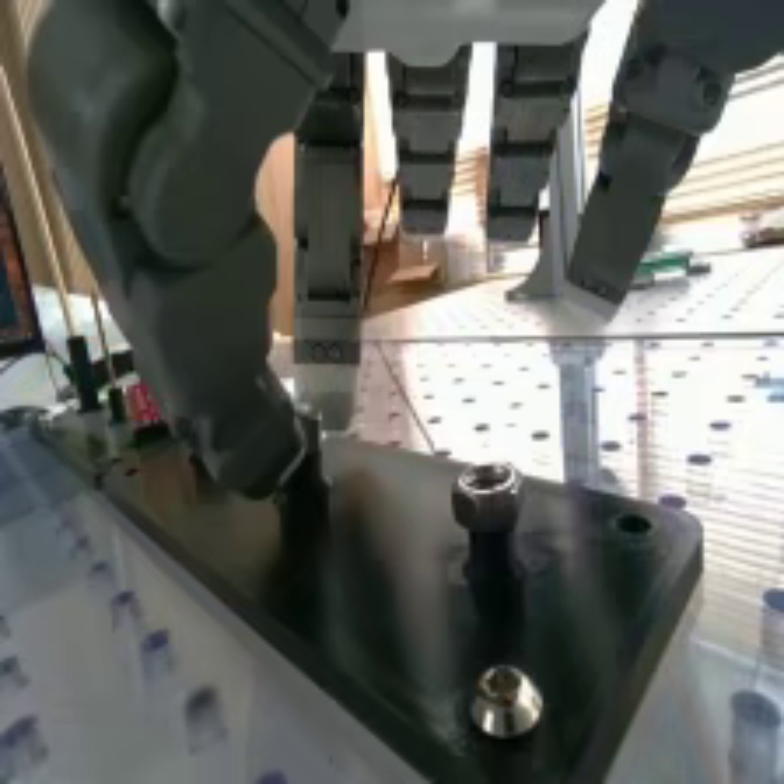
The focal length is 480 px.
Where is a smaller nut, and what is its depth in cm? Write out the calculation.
Location: (484, 498)
Edges: (453, 497), (519, 497)
Size in the image = 519 - 453 = 66 px
Real size ~ 1.2 cm
Depth = focal length * real size / size in the image = 480 * 1.2 / 66 = 8.7 cm
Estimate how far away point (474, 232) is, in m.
2.994
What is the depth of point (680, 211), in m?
2.151
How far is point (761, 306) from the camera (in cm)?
28.7
